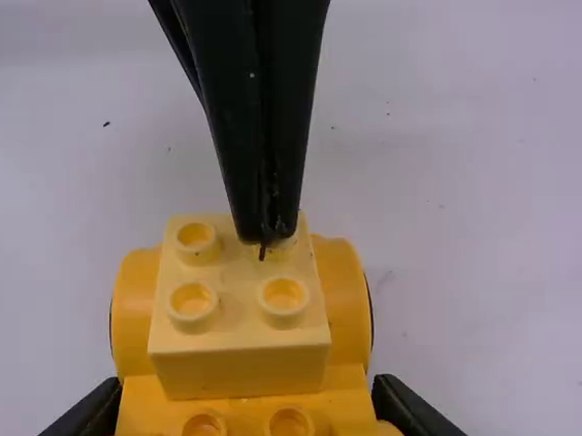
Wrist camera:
Q: Lateral offset, tool tip to the pale yellow two-by-two block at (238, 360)?
A: 3 millimeters to the left, more or less.
Q: In this wrist-cam shot, should you move up or down to point straight at the pale yellow two-by-two block?
A: Shift up.
